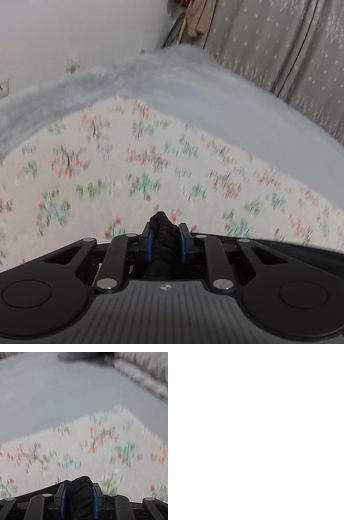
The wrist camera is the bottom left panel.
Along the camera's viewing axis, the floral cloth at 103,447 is 9 in out.
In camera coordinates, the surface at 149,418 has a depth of 10 in.
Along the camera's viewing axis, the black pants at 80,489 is 5 in out.
